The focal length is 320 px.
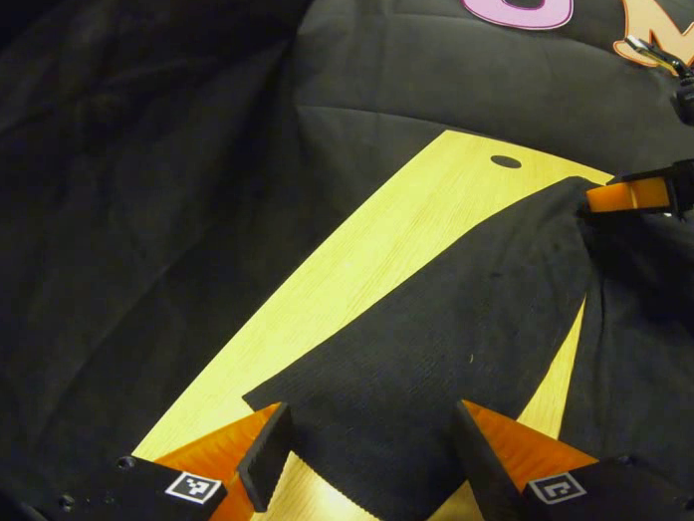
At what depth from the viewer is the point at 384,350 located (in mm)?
186

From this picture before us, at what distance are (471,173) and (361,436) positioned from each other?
390mm

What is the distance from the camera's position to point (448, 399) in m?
0.15

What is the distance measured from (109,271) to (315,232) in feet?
2.21

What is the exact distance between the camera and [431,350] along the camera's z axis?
182 mm

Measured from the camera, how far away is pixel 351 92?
2.352 ft

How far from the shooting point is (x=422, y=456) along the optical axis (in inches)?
5.09

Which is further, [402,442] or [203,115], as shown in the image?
[203,115]

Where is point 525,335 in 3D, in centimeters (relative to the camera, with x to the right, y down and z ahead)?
(12.0, 5.7, 18.3)

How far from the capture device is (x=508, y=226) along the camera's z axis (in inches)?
10.91

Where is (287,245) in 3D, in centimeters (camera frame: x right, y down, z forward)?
(-17.0, -4.9, 88.5)

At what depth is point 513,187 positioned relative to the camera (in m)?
0.37

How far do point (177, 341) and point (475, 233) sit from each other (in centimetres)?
53.3

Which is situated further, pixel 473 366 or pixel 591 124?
pixel 591 124

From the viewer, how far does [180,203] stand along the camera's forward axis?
488 millimetres

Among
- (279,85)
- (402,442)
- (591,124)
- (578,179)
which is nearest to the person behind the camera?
(402,442)

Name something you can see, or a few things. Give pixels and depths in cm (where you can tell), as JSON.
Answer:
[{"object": "yellow desk", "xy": [377, 243], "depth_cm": 28.1}, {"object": "black sleeve", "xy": [418, 354], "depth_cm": 18.1}, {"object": "garment", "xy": [677, 354]}]

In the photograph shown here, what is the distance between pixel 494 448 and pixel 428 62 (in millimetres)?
826
